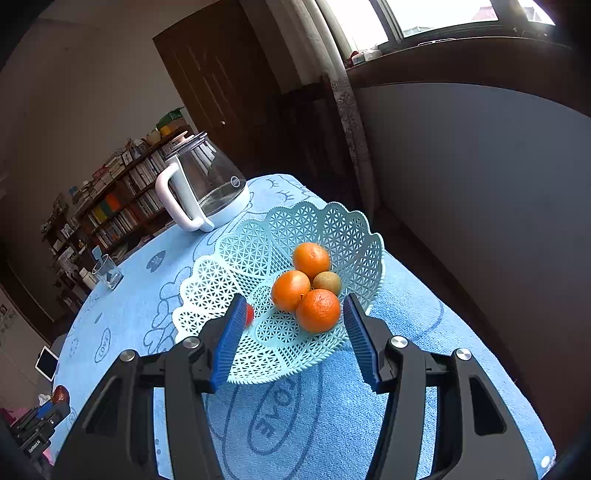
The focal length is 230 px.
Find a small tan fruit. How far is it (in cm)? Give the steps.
Location: (327, 280)
Edge pixels: (315, 277), (341, 285)
Size in the image = √((341 - 315)² + (285 - 277)²) = 27 px
Physical size ≈ 2.6 cm
Depth = focal length · physical size / size in the image = 230 · 2.6 / 27 = 22.1 cm
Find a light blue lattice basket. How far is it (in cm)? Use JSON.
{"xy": [247, 260], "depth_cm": 28.8}
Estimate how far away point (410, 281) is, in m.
0.196
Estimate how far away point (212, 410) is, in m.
0.160
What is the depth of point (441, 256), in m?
0.808
